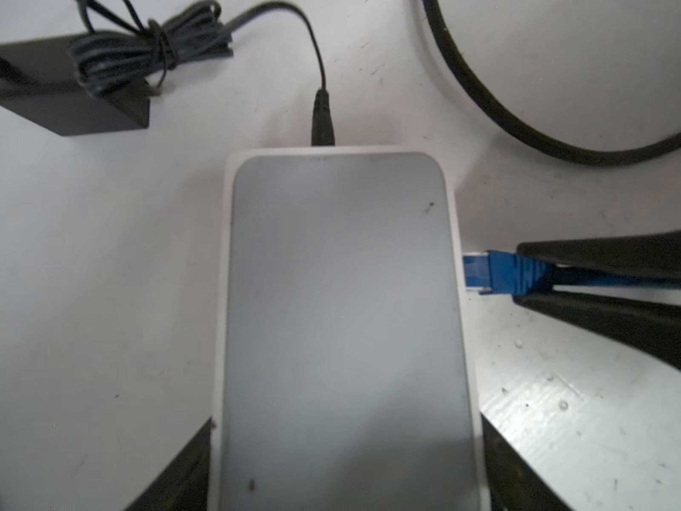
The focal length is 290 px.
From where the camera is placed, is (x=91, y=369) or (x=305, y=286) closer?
(x=305, y=286)

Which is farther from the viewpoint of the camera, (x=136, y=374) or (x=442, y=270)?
(x=136, y=374)

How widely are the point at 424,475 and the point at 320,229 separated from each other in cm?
6.2

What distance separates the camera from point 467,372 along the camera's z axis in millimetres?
74

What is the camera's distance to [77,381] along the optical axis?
0.141m

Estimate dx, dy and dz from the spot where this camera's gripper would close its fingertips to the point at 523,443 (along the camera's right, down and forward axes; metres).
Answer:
(0.076, 0.025, 0.026)

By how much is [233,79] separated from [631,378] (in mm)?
224

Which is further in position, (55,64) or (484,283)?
(55,64)

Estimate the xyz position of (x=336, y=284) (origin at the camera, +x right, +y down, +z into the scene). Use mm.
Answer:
(-1, 7, 77)

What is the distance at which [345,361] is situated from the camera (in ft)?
0.240

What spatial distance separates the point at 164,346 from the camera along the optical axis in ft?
0.454

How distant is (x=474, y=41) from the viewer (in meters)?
0.139

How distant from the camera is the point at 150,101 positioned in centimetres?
15.1

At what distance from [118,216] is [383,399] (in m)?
0.153

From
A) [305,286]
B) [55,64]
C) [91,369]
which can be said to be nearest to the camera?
[305,286]

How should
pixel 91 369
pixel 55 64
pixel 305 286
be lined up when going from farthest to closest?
pixel 91 369
pixel 55 64
pixel 305 286

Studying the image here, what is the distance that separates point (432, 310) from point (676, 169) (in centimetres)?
14.4

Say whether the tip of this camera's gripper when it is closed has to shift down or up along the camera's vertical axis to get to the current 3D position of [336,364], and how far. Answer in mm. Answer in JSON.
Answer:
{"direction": "up", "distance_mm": 23}

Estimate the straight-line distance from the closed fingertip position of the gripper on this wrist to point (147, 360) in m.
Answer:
0.102

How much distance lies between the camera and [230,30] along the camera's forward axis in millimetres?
144

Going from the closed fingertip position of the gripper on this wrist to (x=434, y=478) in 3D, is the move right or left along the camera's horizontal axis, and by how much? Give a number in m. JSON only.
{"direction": "right", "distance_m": 0.022}

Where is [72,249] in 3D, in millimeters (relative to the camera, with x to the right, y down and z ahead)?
(-135, -3, 147)

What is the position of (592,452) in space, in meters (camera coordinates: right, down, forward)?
(0.104, 0.076, 0.118)

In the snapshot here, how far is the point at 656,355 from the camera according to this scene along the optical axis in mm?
64

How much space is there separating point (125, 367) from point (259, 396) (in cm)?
10.8

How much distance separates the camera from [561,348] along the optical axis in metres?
0.123
